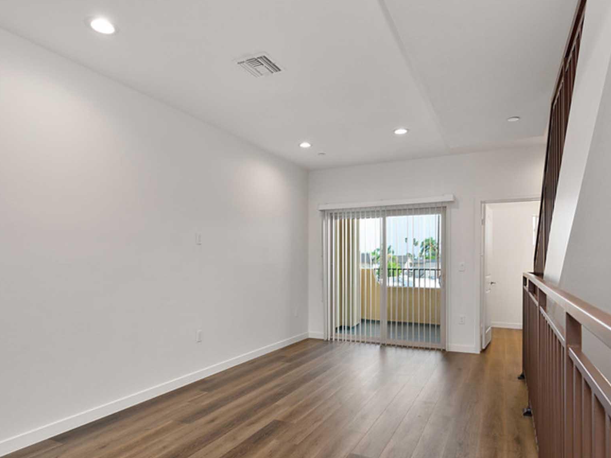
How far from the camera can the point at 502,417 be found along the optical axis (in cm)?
304

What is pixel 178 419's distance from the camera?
9.58 ft

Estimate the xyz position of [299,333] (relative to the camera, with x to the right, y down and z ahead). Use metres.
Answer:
(-0.09, 1.49, 5.89)

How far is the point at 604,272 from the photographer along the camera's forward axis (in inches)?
77.1

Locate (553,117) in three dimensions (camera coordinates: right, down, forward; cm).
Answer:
(192, -85, 345)

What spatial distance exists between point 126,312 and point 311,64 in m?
2.31

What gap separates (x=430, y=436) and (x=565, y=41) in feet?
8.38

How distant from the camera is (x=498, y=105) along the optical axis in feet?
12.1

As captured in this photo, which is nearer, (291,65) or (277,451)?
(277,451)

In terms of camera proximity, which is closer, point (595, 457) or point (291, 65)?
point (595, 457)

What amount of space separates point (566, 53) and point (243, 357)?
152 inches

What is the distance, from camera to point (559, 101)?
285 centimetres

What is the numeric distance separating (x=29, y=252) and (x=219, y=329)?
2.05 m

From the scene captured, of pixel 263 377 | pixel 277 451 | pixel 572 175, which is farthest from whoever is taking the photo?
pixel 263 377

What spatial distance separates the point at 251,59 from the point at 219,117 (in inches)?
48.7

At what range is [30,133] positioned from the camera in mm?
2693

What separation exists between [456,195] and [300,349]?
2.77m

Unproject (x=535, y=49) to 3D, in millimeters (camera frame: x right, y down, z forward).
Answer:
(1414, -1093, 2767)

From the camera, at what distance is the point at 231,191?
455 cm

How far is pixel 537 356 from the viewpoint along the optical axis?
2.45m

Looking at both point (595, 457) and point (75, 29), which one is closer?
point (595, 457)

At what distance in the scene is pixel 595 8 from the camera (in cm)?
159

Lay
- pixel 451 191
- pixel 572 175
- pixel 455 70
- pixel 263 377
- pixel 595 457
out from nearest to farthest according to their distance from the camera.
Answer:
pixel 595 457, pixel 572 175, pixel 455 70, pixel 263 377, pixel 451 191
